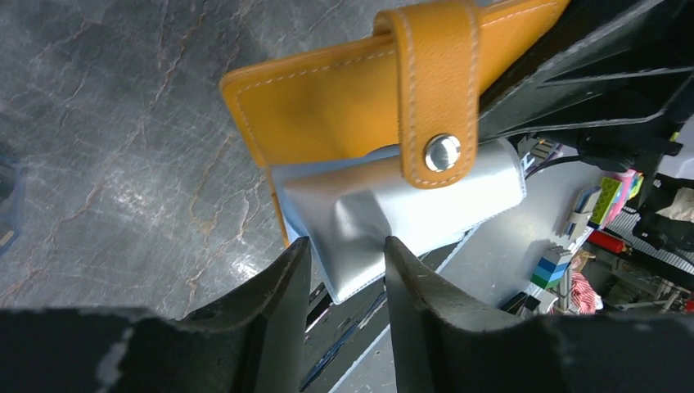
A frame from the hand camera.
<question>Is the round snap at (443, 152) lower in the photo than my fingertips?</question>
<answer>no</answer>
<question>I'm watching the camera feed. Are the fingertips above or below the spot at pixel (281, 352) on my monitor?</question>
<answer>above</answer>
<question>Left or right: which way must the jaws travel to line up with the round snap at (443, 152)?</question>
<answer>right</answer>
